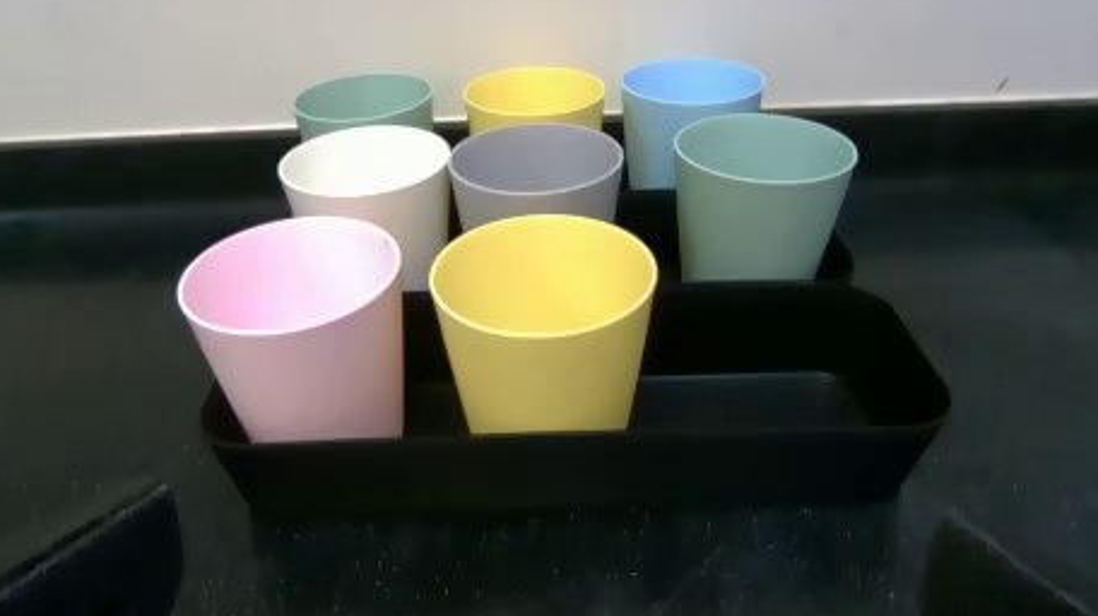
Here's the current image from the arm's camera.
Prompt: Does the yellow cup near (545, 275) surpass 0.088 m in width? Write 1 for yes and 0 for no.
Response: 0

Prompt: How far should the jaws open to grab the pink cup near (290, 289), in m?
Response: Just about 0.066 m.

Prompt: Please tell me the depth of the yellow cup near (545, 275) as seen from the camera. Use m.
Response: Approximately 0.291 m.

